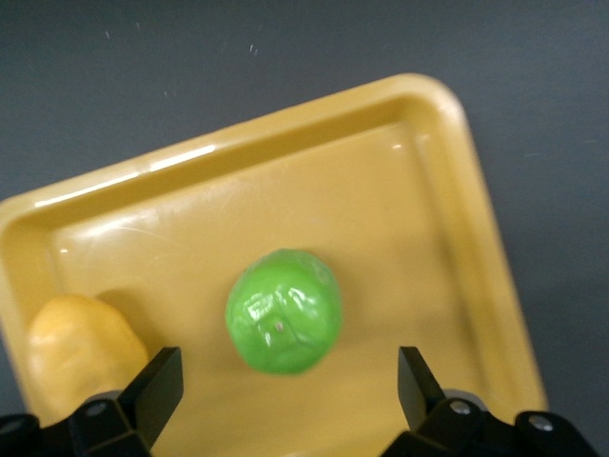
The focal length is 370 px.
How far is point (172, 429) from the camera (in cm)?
27.1
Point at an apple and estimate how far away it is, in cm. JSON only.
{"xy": [284, 310], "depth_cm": 18.9}
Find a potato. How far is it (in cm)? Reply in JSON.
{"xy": [82, 348], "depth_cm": 21.2}
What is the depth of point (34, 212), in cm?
24.0
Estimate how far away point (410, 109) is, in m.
0.25
